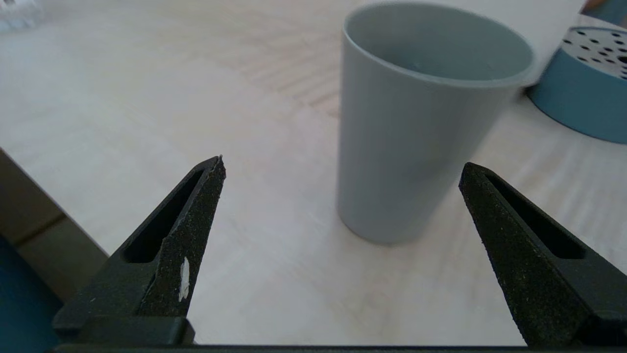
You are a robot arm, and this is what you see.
1. Work out how far the cup at <416, 128> is from the camera's viewpoint.
Its depth is about 13.4 centimetres.
2. I want to know how far the point at <258, 312> is from the camera.
The depth is 17.0 centimetres.
3. Distance of the point at <377, 117> from the lens?
About 13.8 centimetres.
4. How far off is the point at <513, 160> from whoever took this picture?
Close to 26.2 centimetres.
